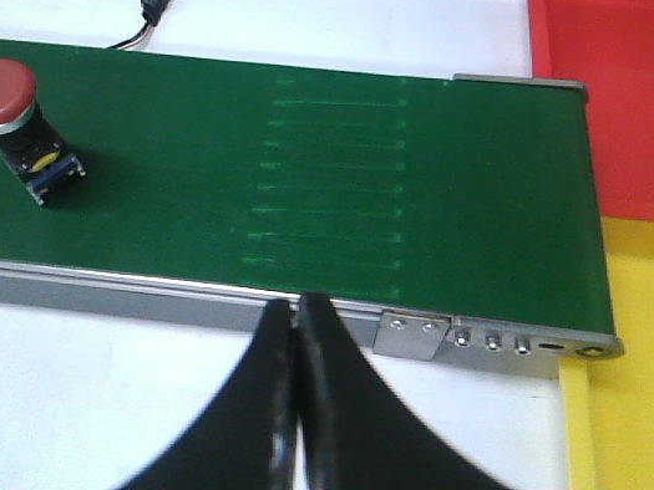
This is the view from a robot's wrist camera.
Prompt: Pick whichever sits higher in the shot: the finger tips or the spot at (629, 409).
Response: the finger tips

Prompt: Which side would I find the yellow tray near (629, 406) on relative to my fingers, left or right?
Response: right

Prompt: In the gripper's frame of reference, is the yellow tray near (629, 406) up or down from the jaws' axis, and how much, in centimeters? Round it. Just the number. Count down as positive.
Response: 16

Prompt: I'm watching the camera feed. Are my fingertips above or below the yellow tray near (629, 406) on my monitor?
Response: above

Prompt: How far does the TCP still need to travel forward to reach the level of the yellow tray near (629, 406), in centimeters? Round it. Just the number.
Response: 16

